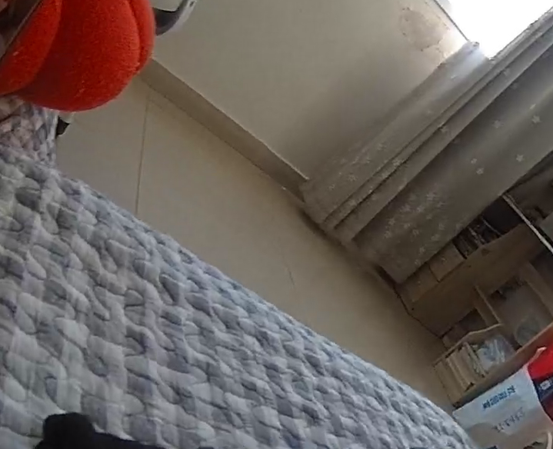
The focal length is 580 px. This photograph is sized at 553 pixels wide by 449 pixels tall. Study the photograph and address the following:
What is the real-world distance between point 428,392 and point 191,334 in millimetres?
1870

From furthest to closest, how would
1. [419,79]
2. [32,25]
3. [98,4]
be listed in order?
[419,79], [98,4], [32,25]

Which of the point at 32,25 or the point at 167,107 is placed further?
the point at 167,107

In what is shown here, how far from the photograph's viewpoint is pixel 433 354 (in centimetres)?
247.2

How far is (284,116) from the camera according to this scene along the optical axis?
249.3cm

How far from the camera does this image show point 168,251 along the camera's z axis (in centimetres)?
46.8

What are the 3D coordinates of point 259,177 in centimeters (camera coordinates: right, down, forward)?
(-7.3, -20.3, 245.5)

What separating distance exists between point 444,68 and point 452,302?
1117 mm

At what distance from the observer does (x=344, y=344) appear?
181.1 centimetres

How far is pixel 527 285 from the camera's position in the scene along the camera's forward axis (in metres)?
2.573

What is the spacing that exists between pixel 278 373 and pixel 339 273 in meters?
1.880

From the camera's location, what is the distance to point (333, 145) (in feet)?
8.504

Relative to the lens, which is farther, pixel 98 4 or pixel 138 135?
pixel 138 135

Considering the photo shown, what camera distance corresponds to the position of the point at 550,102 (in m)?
2.392

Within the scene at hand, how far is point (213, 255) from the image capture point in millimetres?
1586

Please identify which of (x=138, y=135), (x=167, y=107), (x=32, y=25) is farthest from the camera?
(x=167, y=107)

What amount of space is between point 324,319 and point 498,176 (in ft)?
4.087

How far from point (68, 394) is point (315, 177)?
233.9 cm

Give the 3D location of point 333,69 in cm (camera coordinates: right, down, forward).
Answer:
(23.7, -67.6, 242.3)

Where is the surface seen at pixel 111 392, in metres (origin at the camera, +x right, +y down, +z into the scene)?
(-0.092, 0.090, 0.298)

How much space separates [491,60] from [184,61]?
1.247 meters

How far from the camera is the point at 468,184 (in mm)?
2535

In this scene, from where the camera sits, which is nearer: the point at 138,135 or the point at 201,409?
the point at 201,409
